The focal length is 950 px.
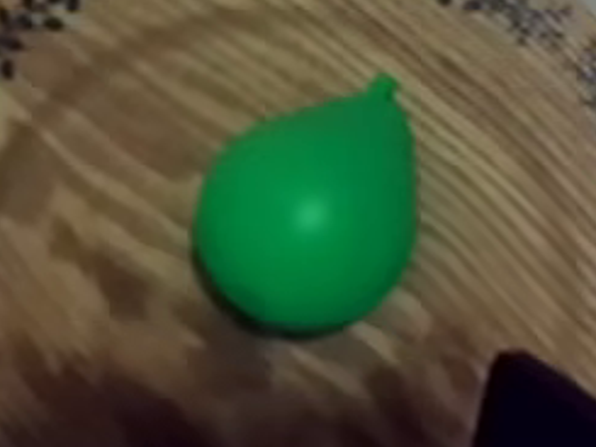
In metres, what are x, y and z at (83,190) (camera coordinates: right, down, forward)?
(-0.081, -0.012, 0.351)

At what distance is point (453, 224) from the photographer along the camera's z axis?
0.337m

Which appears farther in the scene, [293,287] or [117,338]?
[117,338]

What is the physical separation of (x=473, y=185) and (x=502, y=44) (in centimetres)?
5.3

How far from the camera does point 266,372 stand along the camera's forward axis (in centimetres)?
33.8

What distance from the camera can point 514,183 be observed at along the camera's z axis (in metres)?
0.335

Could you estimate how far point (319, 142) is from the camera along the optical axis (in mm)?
300

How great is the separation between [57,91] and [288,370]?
13.8cm

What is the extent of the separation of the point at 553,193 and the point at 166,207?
0.142 meters

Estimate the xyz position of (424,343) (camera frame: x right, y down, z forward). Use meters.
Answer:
(0.046, 0.043, 0.334)

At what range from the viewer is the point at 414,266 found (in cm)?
33.7

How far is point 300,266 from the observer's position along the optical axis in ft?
0.958

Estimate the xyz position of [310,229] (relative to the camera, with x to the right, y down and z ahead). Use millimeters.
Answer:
(4, 2, 290)

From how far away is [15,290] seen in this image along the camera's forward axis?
348mm

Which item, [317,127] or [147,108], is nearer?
[317,127]

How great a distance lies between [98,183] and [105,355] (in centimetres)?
6.5

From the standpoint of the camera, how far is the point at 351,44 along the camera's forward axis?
34.8cm

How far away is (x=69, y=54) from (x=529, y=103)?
0.176 meters

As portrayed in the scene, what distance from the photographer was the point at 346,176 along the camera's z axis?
0.295m

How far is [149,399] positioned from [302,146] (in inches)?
4.45

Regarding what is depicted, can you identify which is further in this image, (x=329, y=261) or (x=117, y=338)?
(x=117, y=338)
